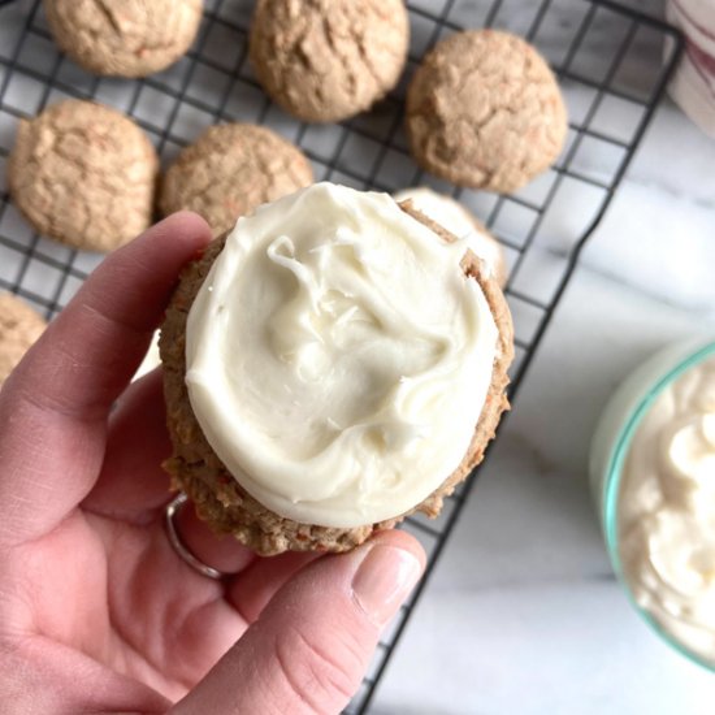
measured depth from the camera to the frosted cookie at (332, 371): 24.9cm
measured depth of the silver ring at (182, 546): 33.4cm
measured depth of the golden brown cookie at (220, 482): 25.6cm
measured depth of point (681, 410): 32.1cm
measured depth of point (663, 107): 36.9cm
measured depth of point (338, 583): 27.0cm
